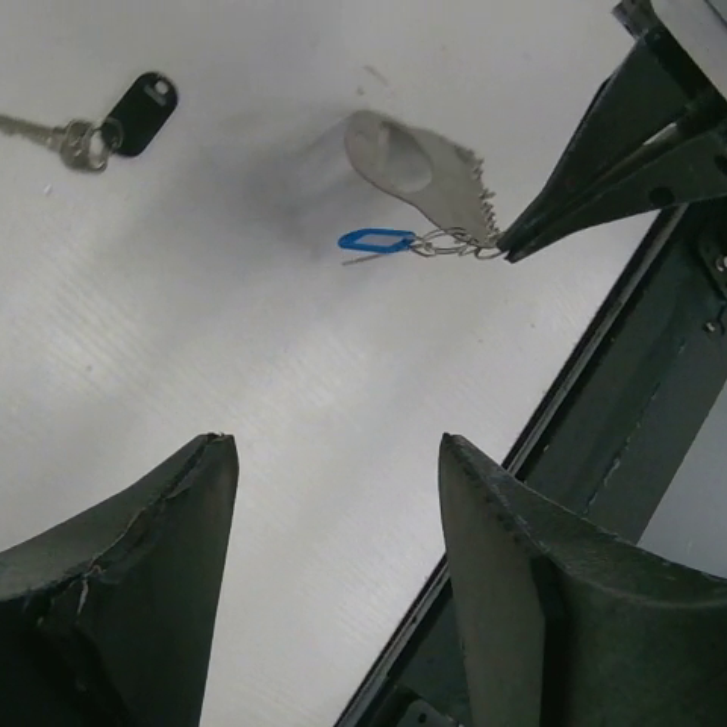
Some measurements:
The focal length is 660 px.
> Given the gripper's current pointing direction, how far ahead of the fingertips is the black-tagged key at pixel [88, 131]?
20.4cm
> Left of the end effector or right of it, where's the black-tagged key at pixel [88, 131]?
left
